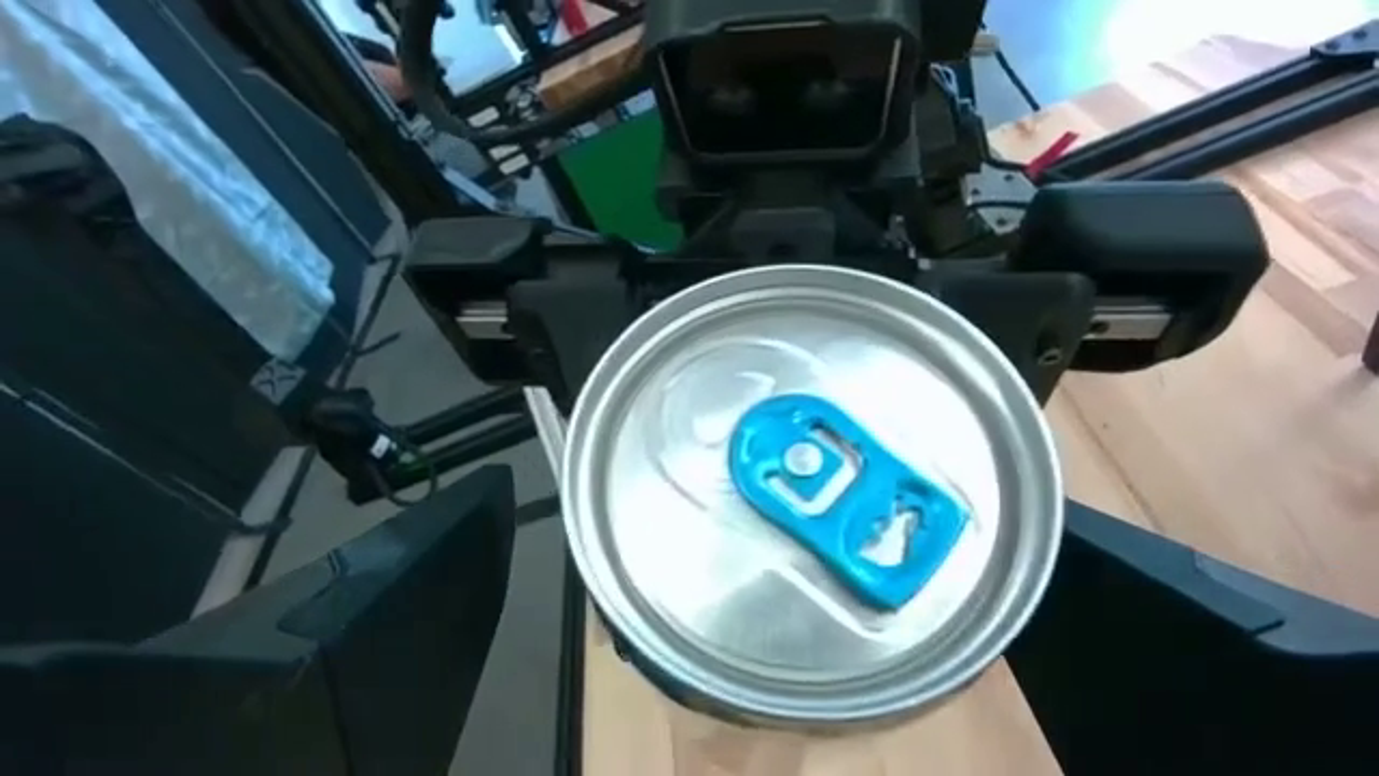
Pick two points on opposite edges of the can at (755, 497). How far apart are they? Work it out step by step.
Real span ≈ 5.4 cm
Opposite edges: (563, 497), (1063, 497)
Span in the image = 1063 − 563 = 500 px
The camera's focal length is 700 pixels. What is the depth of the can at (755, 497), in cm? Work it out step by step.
Depth = focal length × real span / span in the image = 700 × 5.4 / 500 = 7.6 cm
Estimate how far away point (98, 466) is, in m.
2.122
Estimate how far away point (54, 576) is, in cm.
192.5
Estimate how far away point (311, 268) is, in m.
3.053
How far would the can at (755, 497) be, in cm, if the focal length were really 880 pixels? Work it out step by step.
Depth = focal length × real span / span in the image = 880 × 5.4 / 500 = 9.5 cm
